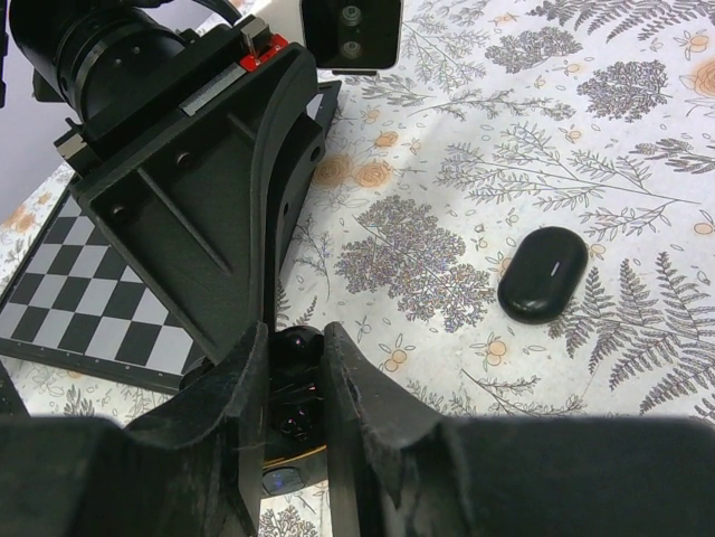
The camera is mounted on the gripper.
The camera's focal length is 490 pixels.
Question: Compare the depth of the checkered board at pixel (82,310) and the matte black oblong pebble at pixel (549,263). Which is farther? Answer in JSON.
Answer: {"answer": "checkered board"}

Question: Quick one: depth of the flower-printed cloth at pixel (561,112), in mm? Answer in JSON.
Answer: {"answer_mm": 367}

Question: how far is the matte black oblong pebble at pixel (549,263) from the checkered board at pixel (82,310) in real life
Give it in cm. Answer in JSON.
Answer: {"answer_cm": 37.8}

